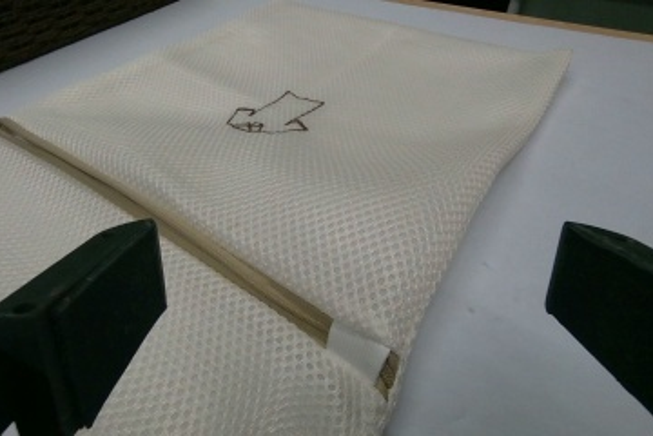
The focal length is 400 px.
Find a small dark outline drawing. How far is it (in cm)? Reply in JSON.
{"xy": [253, 126], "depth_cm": 26.1}
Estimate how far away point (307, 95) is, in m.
0.29
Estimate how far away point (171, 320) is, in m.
0.16
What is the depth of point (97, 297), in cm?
6.8
